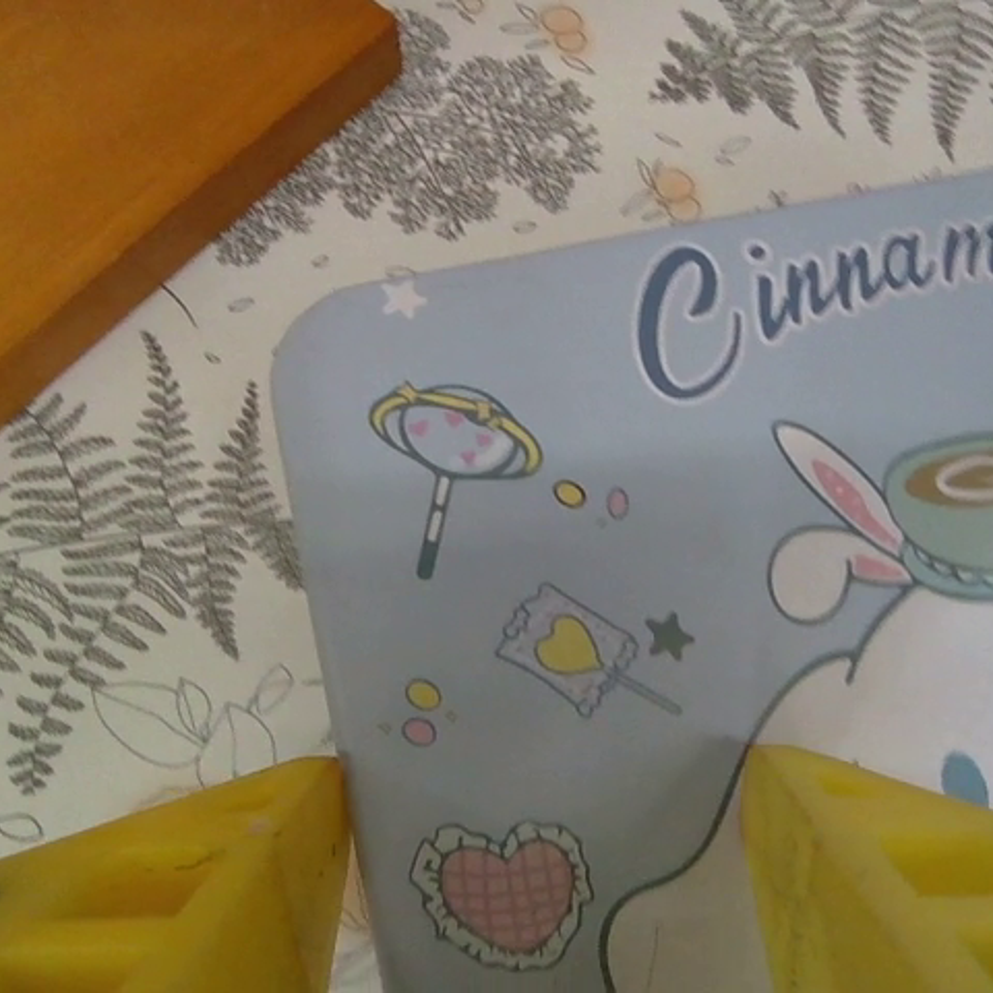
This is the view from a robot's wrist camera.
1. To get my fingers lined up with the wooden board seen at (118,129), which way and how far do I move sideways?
left by 9.7 centimeters
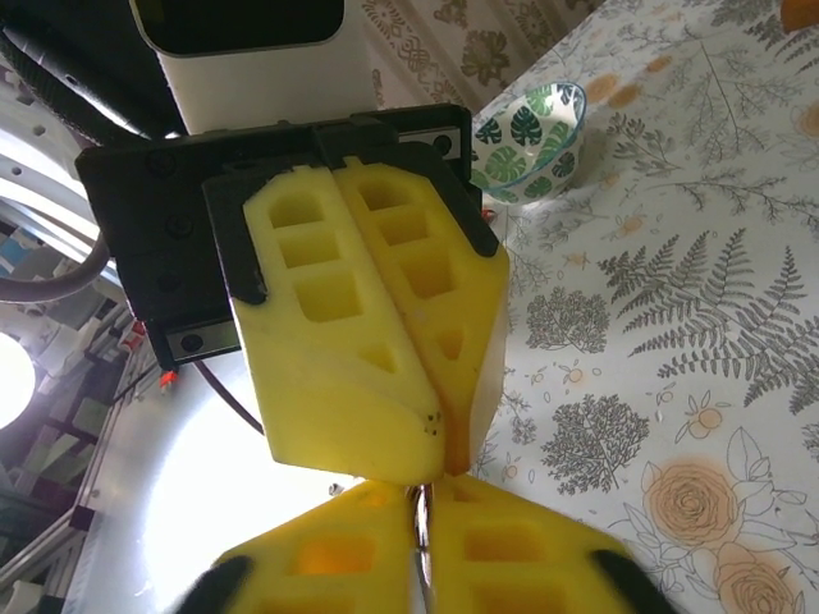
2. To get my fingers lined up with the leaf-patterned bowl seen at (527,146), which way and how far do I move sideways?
right by 10.9 centimeters
